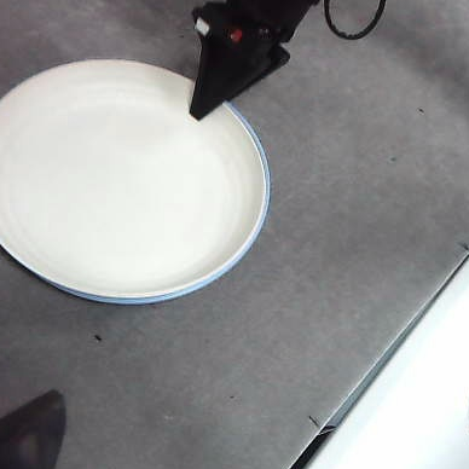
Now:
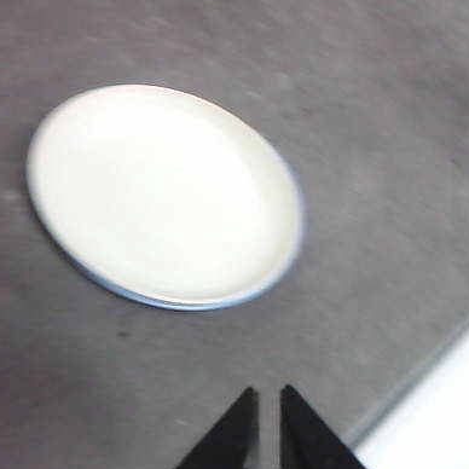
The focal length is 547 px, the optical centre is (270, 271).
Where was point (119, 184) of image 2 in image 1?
[73, 183]
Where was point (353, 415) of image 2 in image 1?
[344, 385]
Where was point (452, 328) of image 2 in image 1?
[435, 282]
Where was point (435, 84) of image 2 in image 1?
[392, 31]
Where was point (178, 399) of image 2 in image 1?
[162, 395]
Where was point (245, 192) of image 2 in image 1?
[207, 173]
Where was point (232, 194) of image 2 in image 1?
[193, 176]
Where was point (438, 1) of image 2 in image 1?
out of view
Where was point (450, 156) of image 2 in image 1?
[415, 105]
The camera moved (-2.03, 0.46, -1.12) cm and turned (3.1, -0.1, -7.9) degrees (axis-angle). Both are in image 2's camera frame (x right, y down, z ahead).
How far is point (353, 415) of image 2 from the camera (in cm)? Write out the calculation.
In image 1: (344, 385)
Lens distortion: small
Without the rotation = (344, 385) rotated by (-3.1, 0.1, 7.9) degrees = (327, 426)
Parallax in x = 327 - 353 = -26 px
Pixels from centre = 327 - 270 = 57 px
Depth = (focal length * move right - pixels from centre * move ahead) / parallax = (547 * (-2.03) - 57 * (-1.12)) / (-26) = (-1110.41 - (-63.84)) / (-26) = -1046.57 / (-26) = 40.3 cm
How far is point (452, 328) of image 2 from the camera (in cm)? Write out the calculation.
In image 1: (435, 282)
Lens distortion: small
Without the rotation = (435, 282) rotated by (-3.1, 0.1, 7.9) degrees = (432, 334)
Parallax in x = 432 - 452 = -20 px
Pixels from centre = 432 - 270 = 162 px
Depth = (focal length * move right - pixels from centre * move ahead) / parallax = (547 * (-2.03) - 162 * (-1.12)) / (-20) = (-1110.41 - (-181.44)) / (-20) = -928.97 / (-20) = 46.4 cm
